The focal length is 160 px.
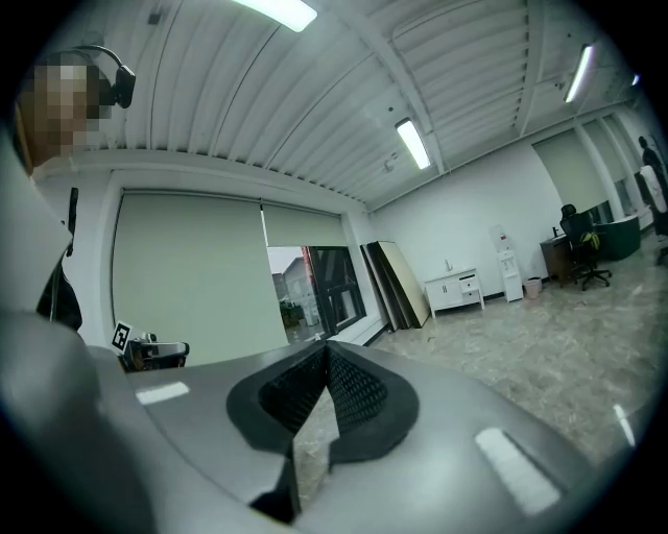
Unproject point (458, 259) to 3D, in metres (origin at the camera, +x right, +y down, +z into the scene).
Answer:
(2.708, -0.114, 2.753)

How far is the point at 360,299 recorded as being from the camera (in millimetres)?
3250

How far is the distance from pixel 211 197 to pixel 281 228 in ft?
3.448

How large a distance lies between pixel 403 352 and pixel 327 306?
137.5 cm

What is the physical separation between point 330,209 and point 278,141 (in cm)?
169.0

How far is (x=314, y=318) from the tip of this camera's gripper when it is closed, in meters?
2.561

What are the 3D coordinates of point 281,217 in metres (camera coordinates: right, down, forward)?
(-0.733, -0.728, 2.324)

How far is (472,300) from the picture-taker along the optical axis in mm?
2257

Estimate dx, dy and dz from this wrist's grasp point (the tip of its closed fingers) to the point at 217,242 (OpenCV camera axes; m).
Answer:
(-1.289, -0.312, 1.506)

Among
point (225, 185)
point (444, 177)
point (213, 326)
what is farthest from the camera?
point (444, 177)

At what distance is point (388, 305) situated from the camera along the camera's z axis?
2942mm

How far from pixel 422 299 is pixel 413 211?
6.640 feet

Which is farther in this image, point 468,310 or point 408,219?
point 408,219

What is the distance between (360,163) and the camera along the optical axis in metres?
2.342

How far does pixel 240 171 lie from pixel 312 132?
1.022 m

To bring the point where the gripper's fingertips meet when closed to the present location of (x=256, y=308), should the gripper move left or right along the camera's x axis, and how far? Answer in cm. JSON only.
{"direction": "left", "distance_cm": 85.5}

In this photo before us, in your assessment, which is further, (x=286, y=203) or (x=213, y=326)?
(x=286, y=203)

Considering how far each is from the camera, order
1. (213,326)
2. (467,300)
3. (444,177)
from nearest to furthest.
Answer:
(213,326) < (467,300) < (444,177)

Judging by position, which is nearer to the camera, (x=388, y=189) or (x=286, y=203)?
(x=286, y=203)

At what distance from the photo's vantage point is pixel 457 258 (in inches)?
109.02

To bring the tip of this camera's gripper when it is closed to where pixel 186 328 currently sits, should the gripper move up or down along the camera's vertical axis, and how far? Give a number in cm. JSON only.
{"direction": "down", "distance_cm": 57.2}

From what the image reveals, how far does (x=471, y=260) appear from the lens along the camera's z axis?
2578mm

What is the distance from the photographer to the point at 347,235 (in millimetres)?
3360

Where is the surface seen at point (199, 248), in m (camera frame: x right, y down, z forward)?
(-1.422, -0.176, 1.456)

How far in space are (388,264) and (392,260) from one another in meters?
0.204

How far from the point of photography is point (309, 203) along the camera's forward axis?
8.894 feet

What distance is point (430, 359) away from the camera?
5.042 ft
